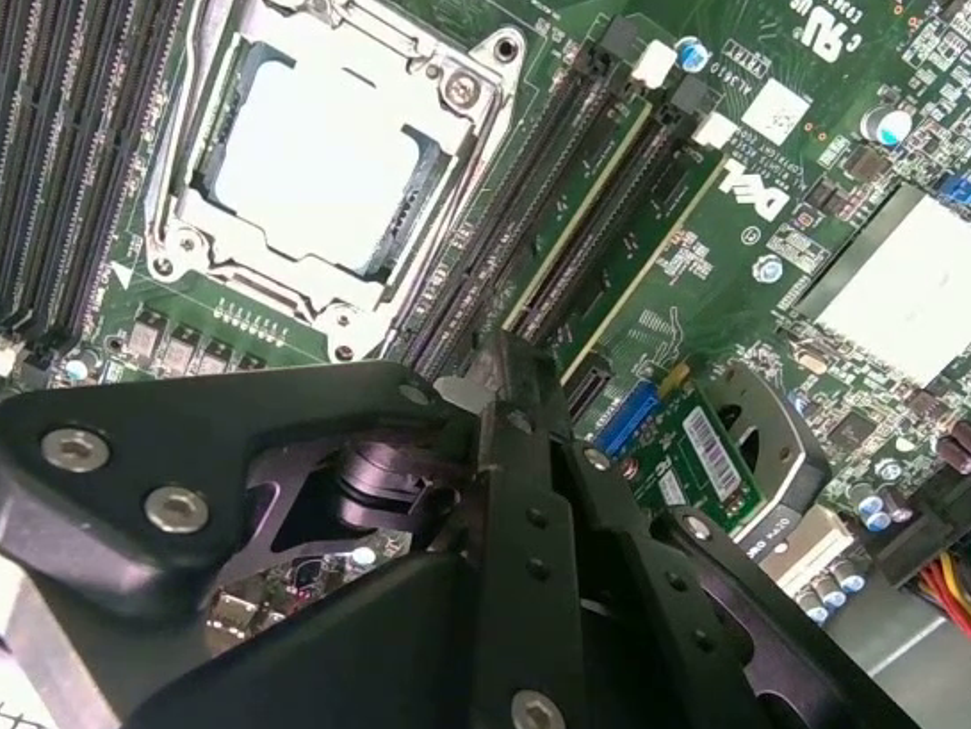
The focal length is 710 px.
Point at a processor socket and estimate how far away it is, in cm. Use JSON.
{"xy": [339, 141], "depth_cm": 17.4}
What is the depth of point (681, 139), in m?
0.17
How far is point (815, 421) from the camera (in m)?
0.23
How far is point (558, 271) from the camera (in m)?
0.20
